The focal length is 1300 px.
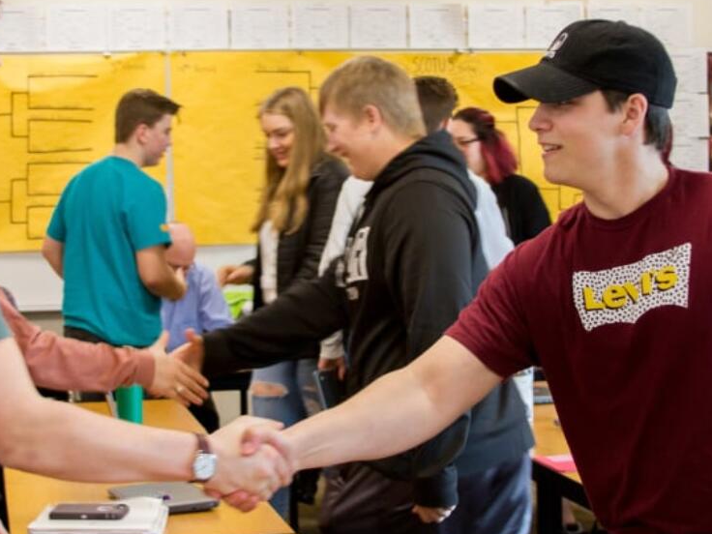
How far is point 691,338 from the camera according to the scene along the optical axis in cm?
177

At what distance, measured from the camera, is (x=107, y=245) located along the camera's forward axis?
465 centimetres

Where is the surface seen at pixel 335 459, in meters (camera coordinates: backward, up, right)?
(-2.22, -0.33, -0.04)

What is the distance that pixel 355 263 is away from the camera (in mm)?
2924

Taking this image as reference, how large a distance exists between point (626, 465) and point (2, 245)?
488 cm

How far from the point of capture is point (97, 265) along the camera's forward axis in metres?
4.64

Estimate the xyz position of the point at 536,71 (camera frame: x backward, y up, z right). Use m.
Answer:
(-1.95, 0.29, 0.27)

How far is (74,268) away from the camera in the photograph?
4.67 metres

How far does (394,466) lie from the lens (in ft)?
9.02

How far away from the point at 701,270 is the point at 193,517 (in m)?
1.51

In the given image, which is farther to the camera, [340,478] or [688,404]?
[340,478]

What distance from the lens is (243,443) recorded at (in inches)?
86.3

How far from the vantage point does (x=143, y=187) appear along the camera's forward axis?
15.1 ft

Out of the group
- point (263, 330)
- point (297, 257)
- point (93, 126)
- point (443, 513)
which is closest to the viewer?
point (443, 513)

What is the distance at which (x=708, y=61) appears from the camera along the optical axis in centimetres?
692

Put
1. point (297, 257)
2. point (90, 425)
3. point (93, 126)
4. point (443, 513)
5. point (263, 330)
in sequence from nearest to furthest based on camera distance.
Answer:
1. point (90, 425)
2. point (443, 513)
3. point (263, 330)
4. point (297, 257)
5. point (93, 126)

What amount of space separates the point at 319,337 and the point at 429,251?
71 centimetres

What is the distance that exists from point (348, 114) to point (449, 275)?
0.51 m

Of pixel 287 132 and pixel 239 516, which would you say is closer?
pixel 239 516

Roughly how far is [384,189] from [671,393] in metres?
1.19

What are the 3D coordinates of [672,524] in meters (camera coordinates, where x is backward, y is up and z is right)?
(-1.79, -0.35, 0.43)

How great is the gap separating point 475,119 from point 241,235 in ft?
5.46

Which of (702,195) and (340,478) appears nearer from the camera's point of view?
(702,195)
